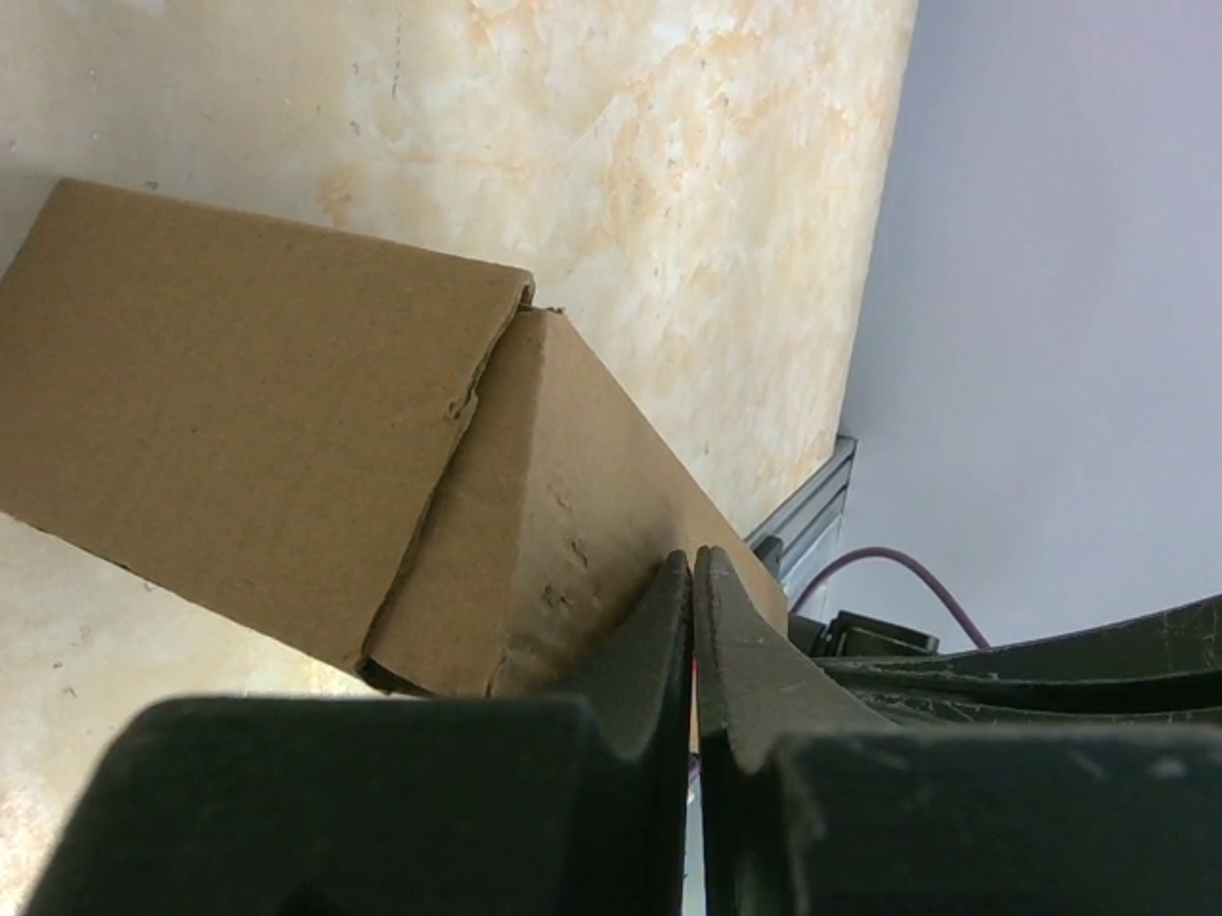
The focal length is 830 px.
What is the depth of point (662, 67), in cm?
28.9
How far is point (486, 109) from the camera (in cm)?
21.5
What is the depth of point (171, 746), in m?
0.033
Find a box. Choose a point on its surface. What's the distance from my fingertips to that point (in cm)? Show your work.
Where the fingertips would meet: pixel (696, 567), depth: about 14.9 cm
Box: pixel (280, 406), depth: about 10.5 cm
Ahead = object depth - fingertip depth = 10.5 - 14.9 = -4.4 cm
Right of the fingertips: about -5.3 cm
Down from the fingertips: about -2.6 cm
Straight-line distance = sqrt(ahead^2 + right^2 + down^2) = sqrt((-4.4)^2 + (-5.3)^2 + (-2.6)^2) = 7.4 cm
